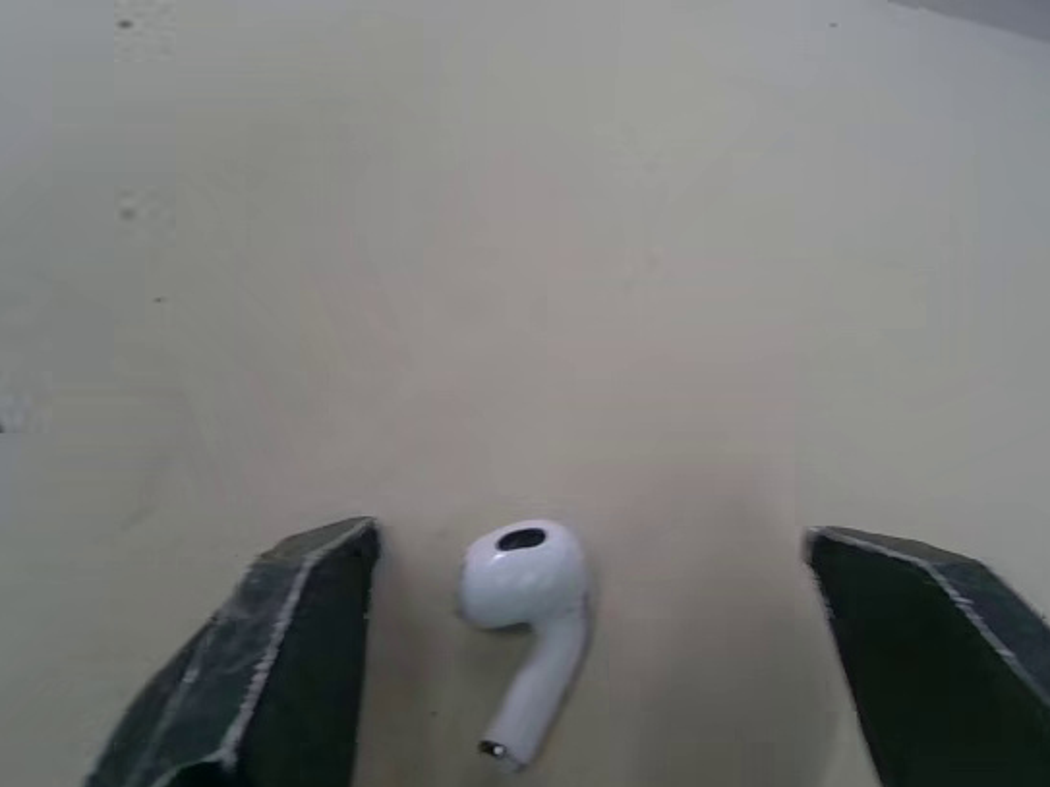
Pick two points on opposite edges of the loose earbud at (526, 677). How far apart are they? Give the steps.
Real size ≈ 3.5 cm
Opposite edges: (526, 521), (526, 764)
Size in pixels = 764 − 521 = 243 px
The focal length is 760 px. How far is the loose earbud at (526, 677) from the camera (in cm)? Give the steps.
Depth = focal length × real size / size in pixels = 760 × 3.5 / 243 = 10.9 cm
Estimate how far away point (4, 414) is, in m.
0.118
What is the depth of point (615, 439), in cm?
13.4
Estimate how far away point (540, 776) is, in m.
0.106
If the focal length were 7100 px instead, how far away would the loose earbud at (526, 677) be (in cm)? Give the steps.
Depth = focal length × real size / size in pixels = 7100 × 3.5 / 243 = 102.3 cm
